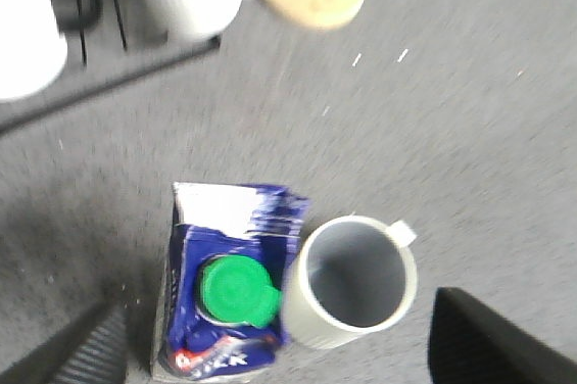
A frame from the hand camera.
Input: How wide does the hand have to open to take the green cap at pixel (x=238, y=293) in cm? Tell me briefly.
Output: About 3.8 cm across.
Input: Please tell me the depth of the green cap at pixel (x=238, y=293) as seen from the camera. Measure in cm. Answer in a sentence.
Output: I'd estimate 22.8 cm.
